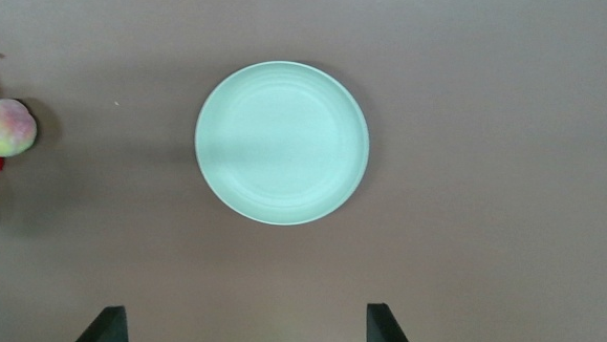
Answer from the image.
Aligning with the green plate at (x=283, y=144). Lateral correction? Vertical correction, in millimeters? A rough figure will do. 27 to the right, 40 up
fingertips to the green plate at (x=283, y=144), forward component along the gripper's axis only, in millimeters? A rough figure will do. Leave out the unit. 392
